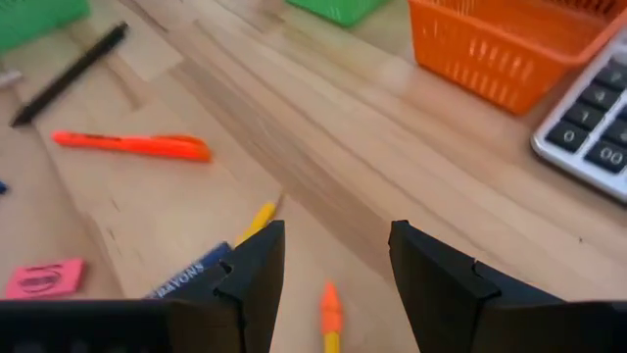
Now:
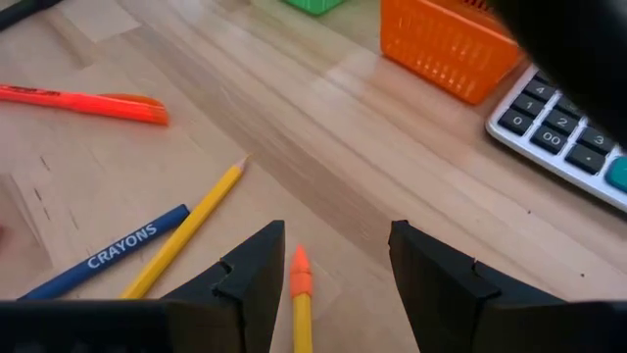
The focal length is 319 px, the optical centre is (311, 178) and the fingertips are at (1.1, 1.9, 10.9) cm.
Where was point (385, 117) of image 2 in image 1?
[419, 136]
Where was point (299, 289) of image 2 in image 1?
[329, 328]
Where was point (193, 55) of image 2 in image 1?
[230, 84]
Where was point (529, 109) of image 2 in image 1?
[585, 120]
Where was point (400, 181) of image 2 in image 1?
[433, 209]
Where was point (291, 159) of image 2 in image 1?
[323, 190]
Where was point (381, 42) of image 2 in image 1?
[415, 52]
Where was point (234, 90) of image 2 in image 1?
[268, 119]
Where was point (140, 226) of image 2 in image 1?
[190, 263]
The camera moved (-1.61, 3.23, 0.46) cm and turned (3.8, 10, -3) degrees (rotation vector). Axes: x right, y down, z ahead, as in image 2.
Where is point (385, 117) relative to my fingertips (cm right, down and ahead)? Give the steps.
In image 1: (419, 136)
Lens distortion: small
With the camera's turn undone = (419, 136) rotated by (-3.8, -10, 3) degrees = (361, 163)
Shift in y = 163 − 117 = 46 px
Pixels from centre = 163 − 178 = -15 px
Depth = (focal length × move down − pixels from centre × move ahead) ÷ shift = (319 × 3.23 − (-15) × 0.46) ÷ 46 = (1030.37 − (-6.9)) ÷ 46 = 1037.27 ÷ 46 = 22.5 cm
Right of the camera = (x − centre x) × depth ÷ focal length = (385 − 311) × 22.5 ÷ 319 = 5.2 cm
Down from the camera = (y − centre y) × depth ÷ focal length = (117 − 178) × 22.5 ÷ 319 = -4.3 cm
From the fingertips = (right, down, depth) − fingertips = (5.2, -4.3, 22.5) − (1.1, 1.9, 10.9) = (4.1, -6.2, 11.6) cm
Between the fingers? no
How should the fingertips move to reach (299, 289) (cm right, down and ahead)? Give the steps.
In image 1: (329, 328)
Lens distortion: small
With the camera's turn undone = (329, 328) rotated by (-3.8, -10, 3) degrees = (264, 355)
Shift in y = 355 − 289 = 66 px
Pixels from centre = 355 − 178 = 177 px
Depth = (focal length × move down − pixels from centre × move ahead) ÷ shift = (319 × 3.23 − 177 × 0.46) ÷ 66 = (1030.37 − 81.42) ÷ 66 = 948.95 ÷ 66 = 14.4 cm
Right of the camera = (x − centre x) × depth ÷ focal length = (299 − 311) × 14.4 ÷ 319 = -0.5 cm
Down from the camera = (y − centre y) × depth ÷ focal length = (289 − 178) × 14.4 ÷ 319 = 5.0 cm
From the fingertips = (right, down, depth) − fingertips = (-0.5, 5.0, 14.4) − (1.1, 1.9, 10.9) = (-1.6, 3.1, 3.5) cm
Between the fingers? no
